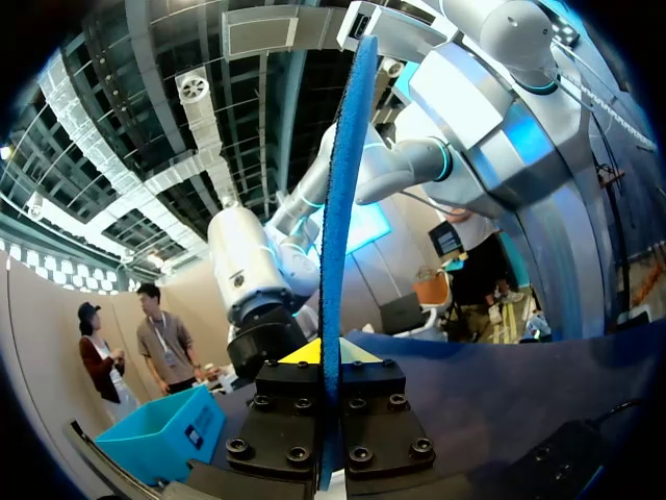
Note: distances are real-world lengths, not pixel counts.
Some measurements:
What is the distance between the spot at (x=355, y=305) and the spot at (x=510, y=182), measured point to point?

About 1969 mm, straight-line.

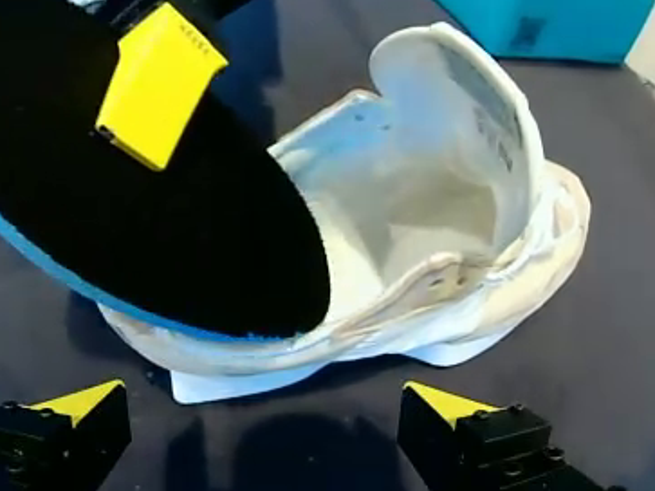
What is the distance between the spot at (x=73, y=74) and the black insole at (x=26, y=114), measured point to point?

About 18 mm, straight-line.

